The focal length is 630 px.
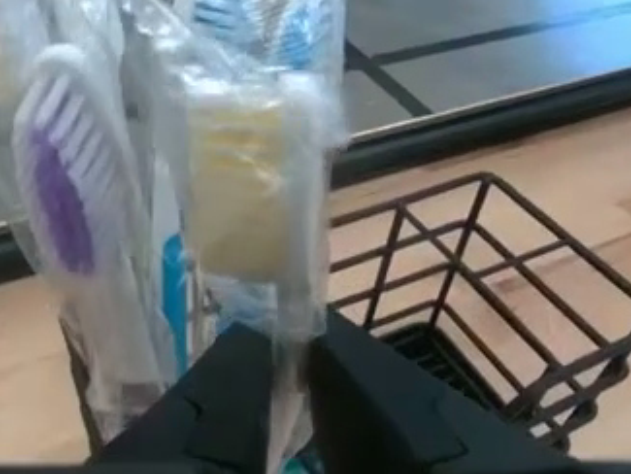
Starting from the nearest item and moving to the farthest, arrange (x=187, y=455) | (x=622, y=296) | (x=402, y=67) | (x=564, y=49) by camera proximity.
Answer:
(x=187, y=455) < (x=622, y=296) < (x=402, y=67) < (x=564, y=49)

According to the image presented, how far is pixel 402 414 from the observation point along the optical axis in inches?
2.76

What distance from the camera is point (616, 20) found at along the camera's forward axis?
283.3cm

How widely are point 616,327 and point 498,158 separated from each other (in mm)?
134

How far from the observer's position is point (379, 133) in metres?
0.390

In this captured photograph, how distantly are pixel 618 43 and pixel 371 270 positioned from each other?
2751mm

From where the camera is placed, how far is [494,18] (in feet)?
9.023

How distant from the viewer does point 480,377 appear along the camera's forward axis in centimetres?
26.7

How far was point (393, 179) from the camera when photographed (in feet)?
1.259

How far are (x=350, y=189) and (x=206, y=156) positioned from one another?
0.289m

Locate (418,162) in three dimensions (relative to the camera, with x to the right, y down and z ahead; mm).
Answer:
(62, -46, 396)

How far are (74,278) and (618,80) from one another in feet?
1.540

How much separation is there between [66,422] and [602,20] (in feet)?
10.045

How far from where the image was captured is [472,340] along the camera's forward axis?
0.980 ft

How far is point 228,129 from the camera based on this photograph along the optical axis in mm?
85

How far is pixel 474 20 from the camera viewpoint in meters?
2.718

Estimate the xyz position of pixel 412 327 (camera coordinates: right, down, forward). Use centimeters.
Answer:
(4.1, 3.9, 28.1)

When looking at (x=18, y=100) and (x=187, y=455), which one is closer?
(x=187, y=455)

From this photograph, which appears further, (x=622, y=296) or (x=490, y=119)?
(x=490, y=119)

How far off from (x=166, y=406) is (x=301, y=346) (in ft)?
0.109

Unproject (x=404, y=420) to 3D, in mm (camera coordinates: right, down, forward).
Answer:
(9, 19, 69)

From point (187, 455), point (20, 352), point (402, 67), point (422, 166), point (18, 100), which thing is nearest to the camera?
point (187, 455)

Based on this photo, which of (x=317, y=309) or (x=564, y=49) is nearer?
(x=317, y=309)
